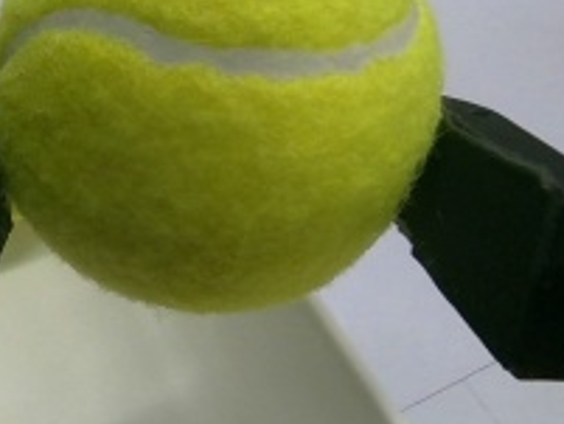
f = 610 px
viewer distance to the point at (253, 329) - 16.9 centimeters.
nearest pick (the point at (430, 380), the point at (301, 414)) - The point at (301, 414).
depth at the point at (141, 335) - 21.5 centimeters.
